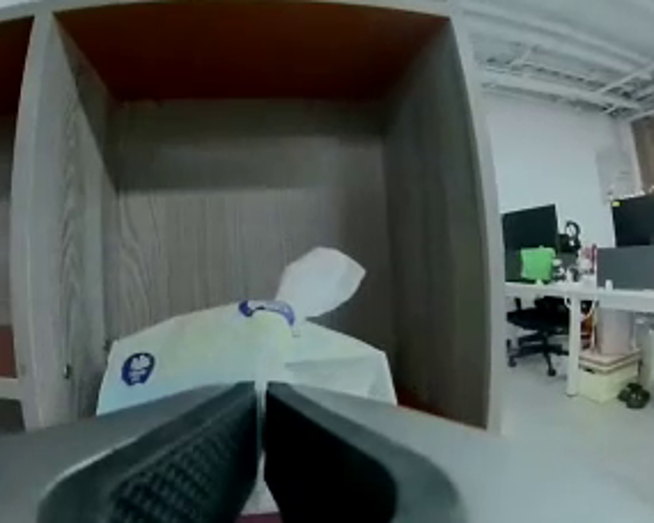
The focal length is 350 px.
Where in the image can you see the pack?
[248,336]

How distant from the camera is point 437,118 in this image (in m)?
0.225

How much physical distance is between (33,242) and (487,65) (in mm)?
3840

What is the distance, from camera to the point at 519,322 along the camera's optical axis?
2900 millimetres

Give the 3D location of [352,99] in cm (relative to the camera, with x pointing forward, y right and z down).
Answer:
(30.2, 2.7, -14.9)

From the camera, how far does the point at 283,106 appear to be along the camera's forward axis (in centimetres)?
28.9

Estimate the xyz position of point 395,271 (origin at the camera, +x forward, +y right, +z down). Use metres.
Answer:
(0.308, 0.061, 0.009)

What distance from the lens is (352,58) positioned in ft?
0.752

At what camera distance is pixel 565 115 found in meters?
3.481

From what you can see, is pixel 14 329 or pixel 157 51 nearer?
pixel 14 329

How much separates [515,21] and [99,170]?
306.6 cm

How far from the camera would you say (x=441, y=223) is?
9.33 inches

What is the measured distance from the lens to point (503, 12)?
81.92 inches

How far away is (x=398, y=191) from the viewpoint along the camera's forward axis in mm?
291

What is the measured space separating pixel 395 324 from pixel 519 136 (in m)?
3.864

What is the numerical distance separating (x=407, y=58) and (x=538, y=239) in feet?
9.055

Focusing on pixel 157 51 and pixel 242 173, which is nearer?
pixel 157 51

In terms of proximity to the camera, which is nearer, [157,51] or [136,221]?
[157,51]
